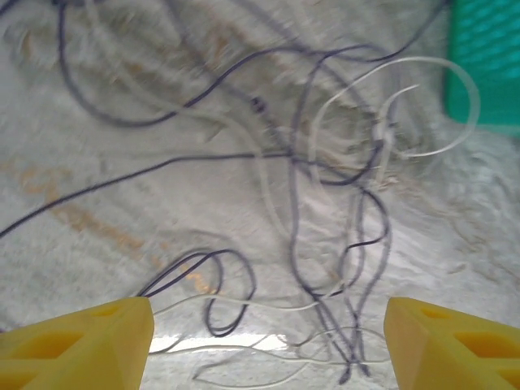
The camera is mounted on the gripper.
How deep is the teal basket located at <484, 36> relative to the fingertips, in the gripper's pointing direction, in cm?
18.5

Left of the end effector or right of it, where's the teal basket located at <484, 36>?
right

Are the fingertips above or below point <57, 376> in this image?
above

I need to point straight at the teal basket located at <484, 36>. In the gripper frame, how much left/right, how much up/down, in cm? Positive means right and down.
(15.4, -7.7)

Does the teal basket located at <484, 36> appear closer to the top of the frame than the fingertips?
yes

